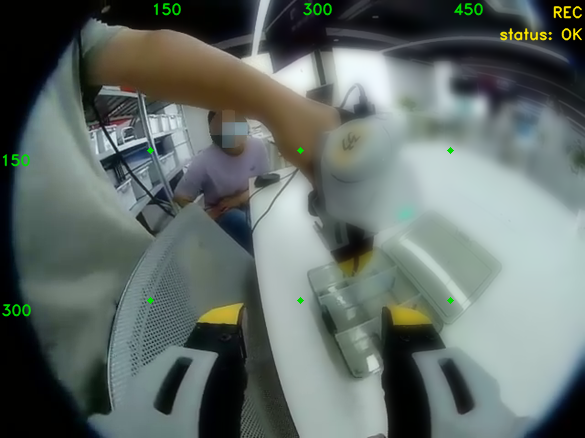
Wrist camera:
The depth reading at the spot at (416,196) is 4.5 in.
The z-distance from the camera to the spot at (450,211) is 15.1 in.
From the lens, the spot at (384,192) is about 4.1 in away.
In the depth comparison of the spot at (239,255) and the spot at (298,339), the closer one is the spot at (298,339).
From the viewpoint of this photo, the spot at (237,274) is 12.7 in away.
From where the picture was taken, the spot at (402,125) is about 3.5 in away.
